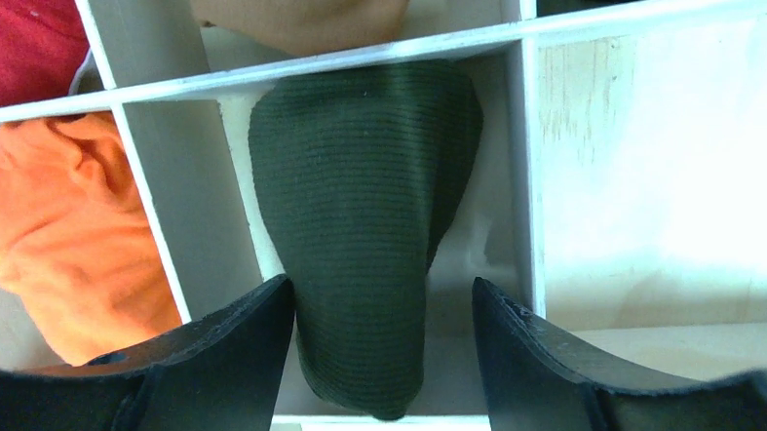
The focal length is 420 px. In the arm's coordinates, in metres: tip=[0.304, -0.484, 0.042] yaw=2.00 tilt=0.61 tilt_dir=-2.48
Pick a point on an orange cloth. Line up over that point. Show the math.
Orange cloth: at (73, 254)
Going straight down, the gripper lands at: (384, 286)
Error right in the image ≈ -0.101 m
Error up in the image ≈ 0.013 m
Image right, in the arm's axes = (cos(yaw), sin(yaw)) = (cos(2.00), sin(2.00)) = (-0.416, 0.909)
Image up, in the arm's axes = (-sin(yaw), cos(yaw)) = (-0.909, -0.416)
Move = error right * image right + error up * image up = -0.101 * (-0.416, 0.909) + 0.013 * (-0.909, -0.416) = (0.030, -0.097) m
New position = tip + move = (0.304, -0.484) + (0.030, -0.097) = (0.334, -0.581) m
Length of the move = sqrt(0.030^2 + (-0.097)^2) = 0.102 m
Already lined up (within 0.02 m)? 0.102 >= 0.02, so no
